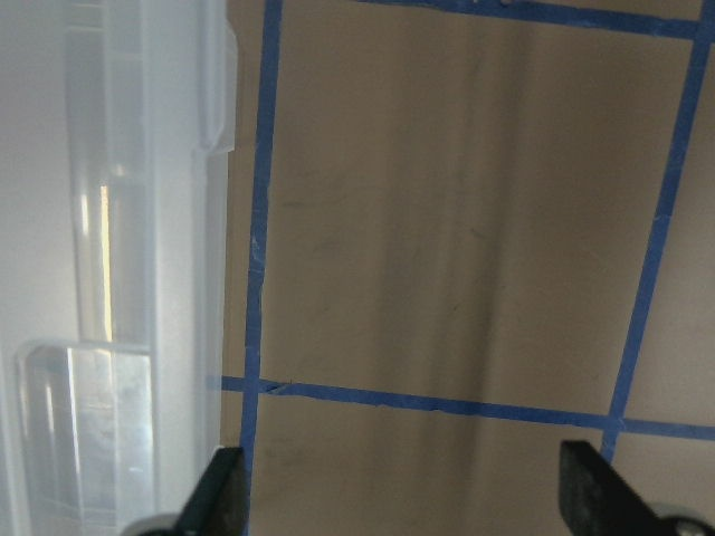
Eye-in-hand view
The surface at 460,54 and the surface at 218,351 sit about 9 in from each other.
The surface at 517,280 and the surface at 28,68 sit about 12 in from each other.
The surface at 621,265 and the surface at 515,308 sit about 3 in from each other.
The depth of the surface at 218,351 is 13 in.
Along the camera's viewing axis, the surface at 515,308 is 13 in out.
The depth at the surface at 517,280 is 13 in.
The surface at 621,265 lies at roughly 12 in from the camera.
